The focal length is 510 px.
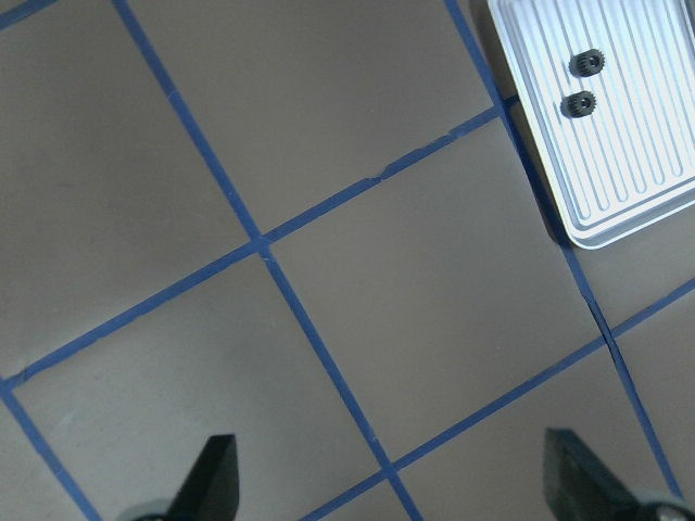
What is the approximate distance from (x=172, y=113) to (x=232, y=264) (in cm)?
13.0

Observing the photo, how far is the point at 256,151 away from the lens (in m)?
0.415

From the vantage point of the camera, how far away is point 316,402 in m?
0.449

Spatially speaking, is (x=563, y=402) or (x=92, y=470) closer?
(x=92, y=470)

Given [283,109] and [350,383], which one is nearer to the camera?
[283,109]

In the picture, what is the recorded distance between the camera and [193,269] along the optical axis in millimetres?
419

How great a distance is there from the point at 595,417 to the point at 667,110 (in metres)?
0.297

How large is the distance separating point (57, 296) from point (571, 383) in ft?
1.521

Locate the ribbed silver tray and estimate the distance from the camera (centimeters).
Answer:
[641,163], 46.3 centimeters

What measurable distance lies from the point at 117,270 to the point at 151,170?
0.282ft

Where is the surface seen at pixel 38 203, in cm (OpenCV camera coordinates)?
(-24.5, -4.5, 39.6)

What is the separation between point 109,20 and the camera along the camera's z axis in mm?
387

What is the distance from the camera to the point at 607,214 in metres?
0.464

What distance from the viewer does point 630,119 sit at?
1.498ft

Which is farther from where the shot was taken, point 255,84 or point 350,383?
point 350,383

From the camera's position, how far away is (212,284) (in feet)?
1.389

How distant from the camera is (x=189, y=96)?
40.2cm

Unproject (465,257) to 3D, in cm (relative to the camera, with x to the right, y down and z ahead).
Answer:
(10.3, -0.2, 45.2)
